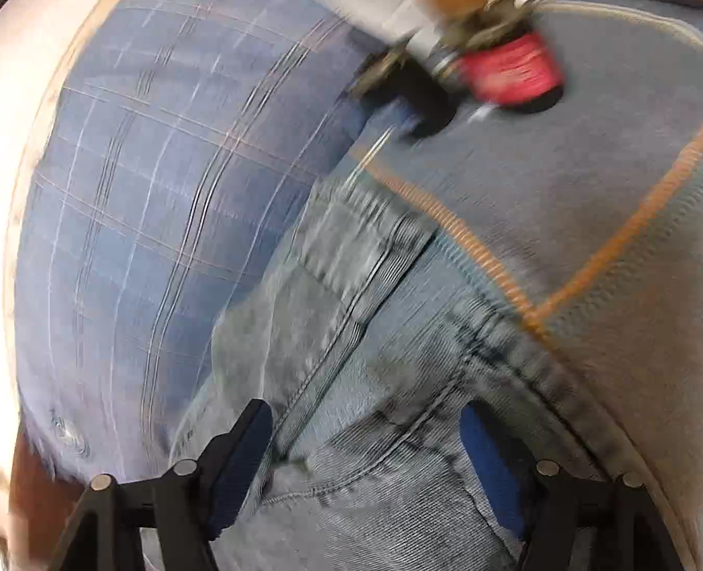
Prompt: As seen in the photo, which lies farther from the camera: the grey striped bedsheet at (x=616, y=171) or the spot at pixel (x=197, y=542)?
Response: The grey striped bedsheet at (x=616, y=171).

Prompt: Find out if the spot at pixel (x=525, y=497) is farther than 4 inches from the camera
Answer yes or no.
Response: No.

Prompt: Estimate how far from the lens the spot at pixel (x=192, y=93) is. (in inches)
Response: Around 11 inches.

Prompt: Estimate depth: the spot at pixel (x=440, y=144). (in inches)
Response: Around 7 inches.

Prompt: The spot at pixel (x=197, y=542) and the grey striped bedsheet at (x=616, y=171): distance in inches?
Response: Around 7 inches.

